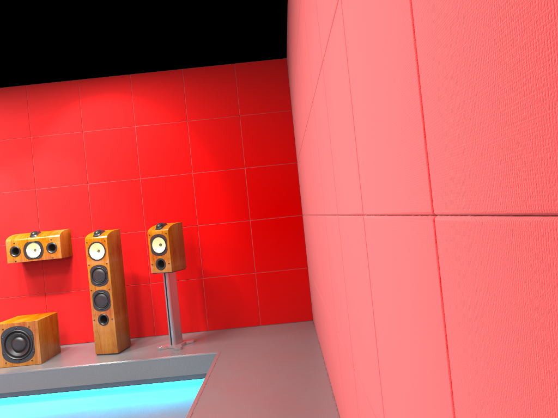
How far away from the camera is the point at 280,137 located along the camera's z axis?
457 cm

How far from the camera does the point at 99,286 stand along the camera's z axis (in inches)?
159

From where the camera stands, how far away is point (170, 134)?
4587 mm

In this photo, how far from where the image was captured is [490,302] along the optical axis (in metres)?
0.43

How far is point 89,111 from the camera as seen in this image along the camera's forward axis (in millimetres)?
4597

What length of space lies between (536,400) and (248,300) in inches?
169

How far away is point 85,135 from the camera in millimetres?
4595

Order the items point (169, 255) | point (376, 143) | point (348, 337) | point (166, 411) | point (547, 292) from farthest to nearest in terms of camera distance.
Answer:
1. point (169, 255)
2. point (166, 411)
3. point (348, 337)
4. point (376, 143)
5. point (547, 292)

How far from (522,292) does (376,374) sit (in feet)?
2.63

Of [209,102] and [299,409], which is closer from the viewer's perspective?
[299,409]

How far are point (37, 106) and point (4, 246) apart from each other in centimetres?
137

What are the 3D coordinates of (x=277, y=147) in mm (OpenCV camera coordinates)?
(-13, -586, 4576)

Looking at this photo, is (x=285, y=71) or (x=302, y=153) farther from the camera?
(x=285, y=71)

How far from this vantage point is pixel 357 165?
1074 millimetres

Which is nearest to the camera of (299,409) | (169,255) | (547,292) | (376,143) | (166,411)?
(547,292)

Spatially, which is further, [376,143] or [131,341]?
[131,341]

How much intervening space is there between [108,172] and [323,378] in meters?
2.86

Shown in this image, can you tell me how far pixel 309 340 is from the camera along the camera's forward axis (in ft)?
12.7

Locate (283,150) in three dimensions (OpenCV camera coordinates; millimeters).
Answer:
(39, -555, 4575)

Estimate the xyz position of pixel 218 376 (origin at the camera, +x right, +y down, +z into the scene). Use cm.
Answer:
(-40, 111, 318)

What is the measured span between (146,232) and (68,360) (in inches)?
50.4

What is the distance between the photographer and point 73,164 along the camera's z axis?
459 cm

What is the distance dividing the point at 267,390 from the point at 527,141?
2755mm
